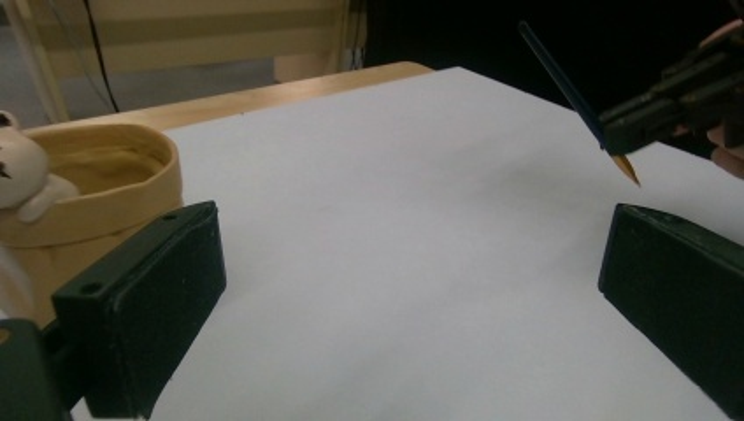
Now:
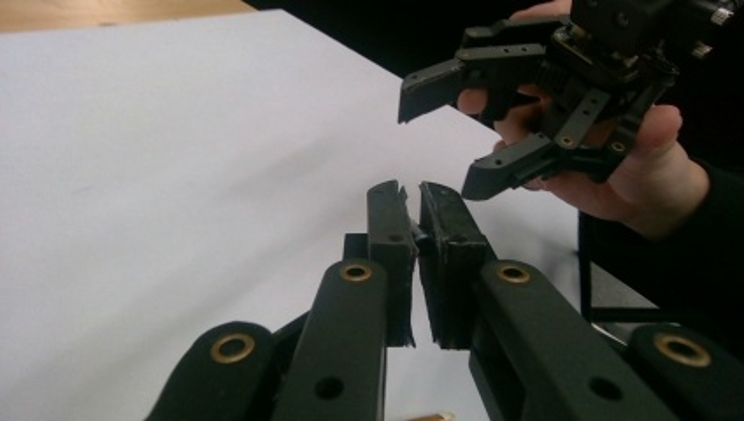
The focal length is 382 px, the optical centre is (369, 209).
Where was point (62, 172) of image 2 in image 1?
[311, 195]
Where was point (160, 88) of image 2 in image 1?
[370, 135]
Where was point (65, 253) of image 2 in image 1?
[317, 251]
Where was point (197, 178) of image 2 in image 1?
[403, 202]
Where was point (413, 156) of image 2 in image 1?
[607, 188]
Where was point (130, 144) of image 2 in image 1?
[353, 176]
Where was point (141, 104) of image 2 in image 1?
[357, 147]
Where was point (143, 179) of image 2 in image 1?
[363, 202]
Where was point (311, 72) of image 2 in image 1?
[491, 115]
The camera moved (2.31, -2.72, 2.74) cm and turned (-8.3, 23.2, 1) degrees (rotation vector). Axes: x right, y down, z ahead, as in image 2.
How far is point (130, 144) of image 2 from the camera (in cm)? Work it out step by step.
Same point in image 1: (353, 176)
Lens distortion: small
Without the rotation = (353, 176) rotated by (8.3, -23.2, -1) degrees = (182, 113)
Parallax in x = 182 - 130 = 52 px
Pixels from centre = 182 - 369 = -187 px
Depth = (focal length · move right - pixels from centre · move ahead) / parallax = (382 · 2.31 - (-187) · 2.74) / 52 = (882.42 - (-512.38)) / 52 = 1394.8 / 52 = 26.8 cm
